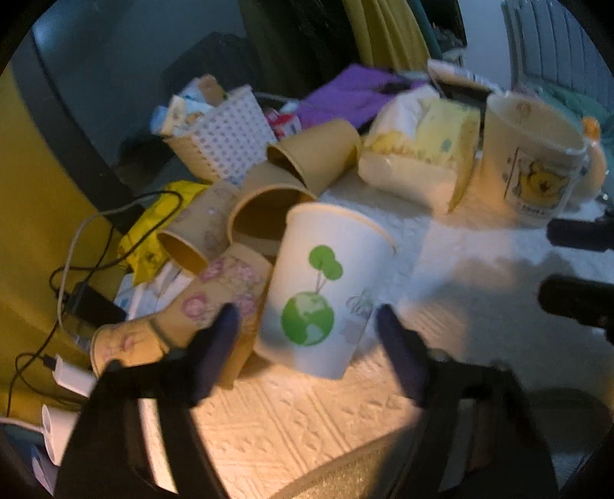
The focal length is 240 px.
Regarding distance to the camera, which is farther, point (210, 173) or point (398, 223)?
point (210, 173)

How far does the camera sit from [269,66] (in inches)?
25.53

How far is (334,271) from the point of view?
0.11 metres

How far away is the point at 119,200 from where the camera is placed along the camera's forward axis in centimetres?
23.7

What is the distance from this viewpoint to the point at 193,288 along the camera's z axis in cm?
13.0

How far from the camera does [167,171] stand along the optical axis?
0.33 metres

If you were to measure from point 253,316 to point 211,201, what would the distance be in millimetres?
118

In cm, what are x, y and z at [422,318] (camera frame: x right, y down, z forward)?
(7.5, 4.5, 13.2)

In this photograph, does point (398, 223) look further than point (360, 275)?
Yes

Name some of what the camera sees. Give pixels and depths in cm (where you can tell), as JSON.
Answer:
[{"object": "white paper cup", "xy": [322, 292], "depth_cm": 10.5}, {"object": "pink-patterned brown cup", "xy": [215, 303]}]

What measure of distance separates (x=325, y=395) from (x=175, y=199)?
22.8cm

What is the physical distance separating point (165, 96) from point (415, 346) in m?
0.53

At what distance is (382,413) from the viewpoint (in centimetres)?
10.6

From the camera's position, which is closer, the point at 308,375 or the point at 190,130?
the point at 308,375

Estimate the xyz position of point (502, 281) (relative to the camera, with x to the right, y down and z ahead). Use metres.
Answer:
(0.138, 0.024, 0.119)

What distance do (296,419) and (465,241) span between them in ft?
0.57

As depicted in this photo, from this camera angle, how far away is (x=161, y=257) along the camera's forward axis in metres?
0.21

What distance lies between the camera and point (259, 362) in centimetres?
15.2
